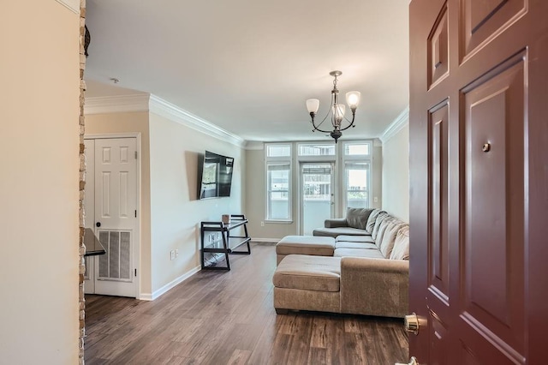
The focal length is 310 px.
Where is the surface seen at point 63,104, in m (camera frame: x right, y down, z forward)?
(-0.99, -0.37, 1.45)

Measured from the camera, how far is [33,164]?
1313 millimetres

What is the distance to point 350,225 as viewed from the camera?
6223 millimetres

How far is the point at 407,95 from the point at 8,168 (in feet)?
12.0

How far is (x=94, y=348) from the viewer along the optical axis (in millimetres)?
2605

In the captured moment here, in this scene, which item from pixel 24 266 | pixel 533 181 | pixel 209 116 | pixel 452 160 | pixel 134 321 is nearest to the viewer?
pixel 533 181

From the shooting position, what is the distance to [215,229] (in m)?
4.84

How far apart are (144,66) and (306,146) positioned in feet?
16.2

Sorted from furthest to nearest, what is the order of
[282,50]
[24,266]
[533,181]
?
[282,50]
[24,266]
[533,181]

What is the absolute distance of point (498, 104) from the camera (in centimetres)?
58

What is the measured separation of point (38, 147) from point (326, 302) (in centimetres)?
274

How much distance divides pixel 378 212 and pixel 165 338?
4.16 m

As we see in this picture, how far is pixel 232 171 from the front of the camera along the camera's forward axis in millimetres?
6246

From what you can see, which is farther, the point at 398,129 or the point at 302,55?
the point at 398,129

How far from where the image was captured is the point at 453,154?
757 mm

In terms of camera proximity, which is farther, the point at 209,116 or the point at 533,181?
the point at 209,116

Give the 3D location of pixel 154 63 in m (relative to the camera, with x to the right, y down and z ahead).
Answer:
(-1.03, -1.02, 2.63)

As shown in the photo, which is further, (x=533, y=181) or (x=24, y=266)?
(x=24, y=266)

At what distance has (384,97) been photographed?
144 inches

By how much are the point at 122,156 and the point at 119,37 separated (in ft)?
6.17

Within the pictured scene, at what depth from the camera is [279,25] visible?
6.59 ft

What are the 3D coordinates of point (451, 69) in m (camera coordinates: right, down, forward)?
(0.45, -0.28, 0.77)

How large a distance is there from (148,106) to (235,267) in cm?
290
